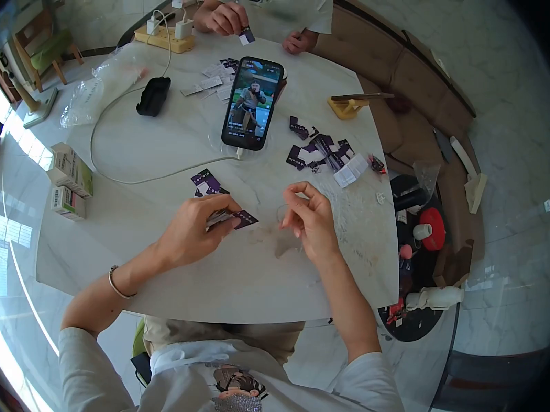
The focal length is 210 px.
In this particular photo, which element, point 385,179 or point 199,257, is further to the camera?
point 385,179

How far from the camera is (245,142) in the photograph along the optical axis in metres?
0.368

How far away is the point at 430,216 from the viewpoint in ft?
3.621

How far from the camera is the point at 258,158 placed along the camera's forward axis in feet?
1.306

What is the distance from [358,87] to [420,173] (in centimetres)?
62.0

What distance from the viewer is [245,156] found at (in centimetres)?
39.0

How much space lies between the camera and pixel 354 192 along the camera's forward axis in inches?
17.80

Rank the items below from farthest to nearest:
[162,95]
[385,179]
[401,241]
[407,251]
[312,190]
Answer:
[401,241], [407,251], [385,179], [162,95], [312,190]

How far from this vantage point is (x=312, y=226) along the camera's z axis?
11.53 inches

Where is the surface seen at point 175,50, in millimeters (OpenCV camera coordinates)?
(-258, -424, 408)

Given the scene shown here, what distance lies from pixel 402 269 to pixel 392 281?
427 mm

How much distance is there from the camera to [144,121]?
1.081ft

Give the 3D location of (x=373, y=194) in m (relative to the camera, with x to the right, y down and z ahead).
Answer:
(0.242, -0.028, 0.479)

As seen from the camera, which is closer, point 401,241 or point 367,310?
point 367,310

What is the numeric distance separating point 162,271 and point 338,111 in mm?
545

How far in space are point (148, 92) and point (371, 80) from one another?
184.6cm

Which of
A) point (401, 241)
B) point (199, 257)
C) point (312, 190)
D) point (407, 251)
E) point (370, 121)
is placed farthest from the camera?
point (401, 241)

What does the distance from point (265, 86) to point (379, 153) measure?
38.2 cm

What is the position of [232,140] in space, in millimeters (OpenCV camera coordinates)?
(-75, -119, 363)

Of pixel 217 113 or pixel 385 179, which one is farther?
pixel 385 179

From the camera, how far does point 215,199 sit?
25.5 centimetres

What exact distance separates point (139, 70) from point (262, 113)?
1.080 ft

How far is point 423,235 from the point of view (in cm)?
93.0
